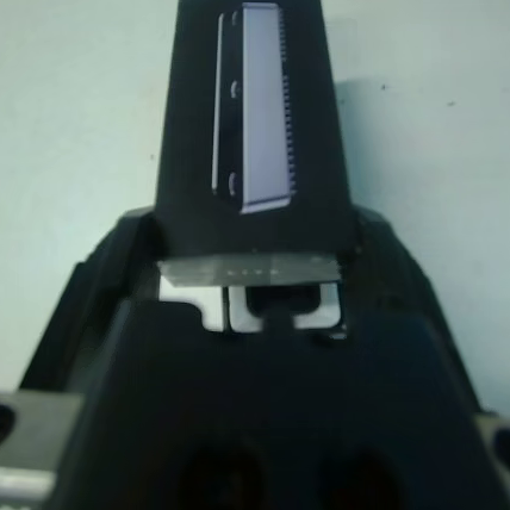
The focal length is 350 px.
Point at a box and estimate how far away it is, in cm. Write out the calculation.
Location: (253, 210)
Edges: (163, 142), (338, 130)
Size in the image = √((338 - 163)² + (142 - 130)²) = 175 px
Physical size ≈ 5.4 cm
Depth = focal length × physical size / size in the image = 350 × 5.4 / 175 = 10.8 cm
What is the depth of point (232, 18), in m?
0.128
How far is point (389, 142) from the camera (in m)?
0.166
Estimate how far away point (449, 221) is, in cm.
15.3
